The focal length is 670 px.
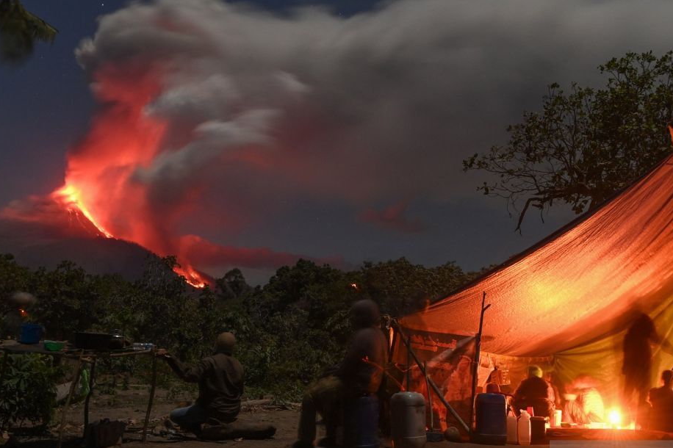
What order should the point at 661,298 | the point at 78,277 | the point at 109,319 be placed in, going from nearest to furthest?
the point at 661,298, the point at 109,319, the point at 78,277

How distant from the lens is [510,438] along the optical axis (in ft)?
29.6

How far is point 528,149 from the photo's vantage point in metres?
20.2

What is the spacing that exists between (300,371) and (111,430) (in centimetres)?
954

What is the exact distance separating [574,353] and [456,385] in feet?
14.1

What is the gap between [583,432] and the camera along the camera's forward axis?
962 centimetres

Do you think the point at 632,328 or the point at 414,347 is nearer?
the point at 414,347

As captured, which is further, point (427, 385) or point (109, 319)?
point (109, 319)

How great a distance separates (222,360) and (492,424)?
145 inches

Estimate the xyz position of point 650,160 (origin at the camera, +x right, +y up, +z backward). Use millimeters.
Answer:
(8897, 1799, -18479)

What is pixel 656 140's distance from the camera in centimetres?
1845

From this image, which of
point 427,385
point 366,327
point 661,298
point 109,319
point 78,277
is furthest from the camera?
point 78,277

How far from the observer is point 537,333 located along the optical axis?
11.4m

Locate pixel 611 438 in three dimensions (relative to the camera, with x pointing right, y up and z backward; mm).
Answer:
(3892, -3029, -9324)

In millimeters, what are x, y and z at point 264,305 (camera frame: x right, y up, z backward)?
(-2787, -3135, -25915)

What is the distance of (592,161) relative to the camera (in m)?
19.3

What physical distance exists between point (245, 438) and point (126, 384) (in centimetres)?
650

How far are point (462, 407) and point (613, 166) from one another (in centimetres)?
1188

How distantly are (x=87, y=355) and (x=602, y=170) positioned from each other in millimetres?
16271

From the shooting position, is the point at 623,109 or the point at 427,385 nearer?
the point at 427,385

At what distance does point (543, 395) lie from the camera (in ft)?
32.5

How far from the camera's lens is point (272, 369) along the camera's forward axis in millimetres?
16460

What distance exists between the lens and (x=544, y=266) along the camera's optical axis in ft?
32.4
